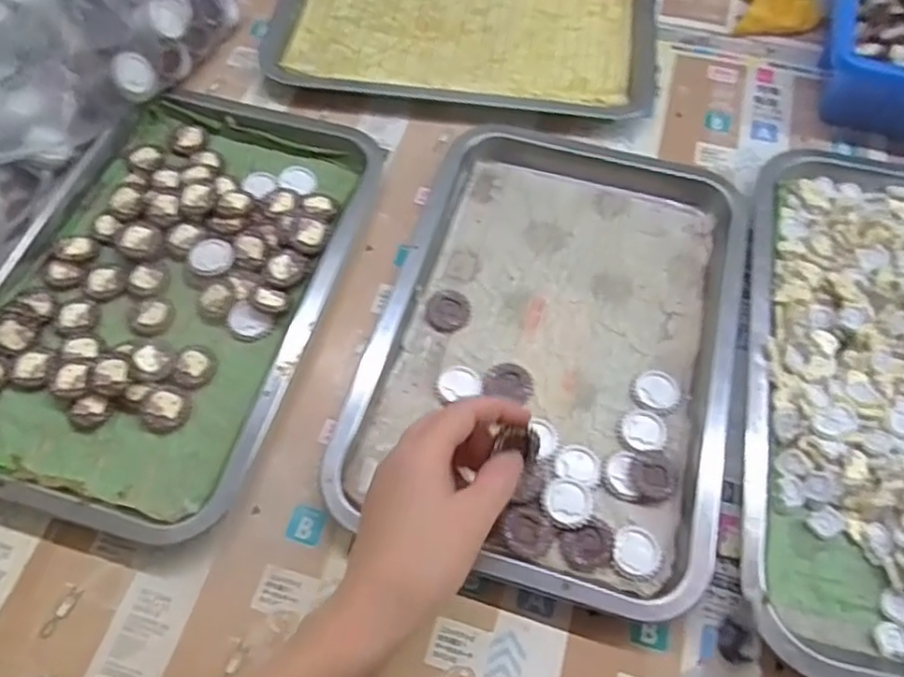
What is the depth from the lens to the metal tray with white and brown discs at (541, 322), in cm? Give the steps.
Opposite edges: (630, 153), (498, 581)
Physical size across the line of sight ≈ 28.0 cm
Apparent size = sqrt((630 - 498)^2 + (581 - 153)^2) = 448 px
Focal length ≈ 680 px
Depth = focal length * physical size / apparent size = 680 * 28.0 / 448 = 42.5 cm
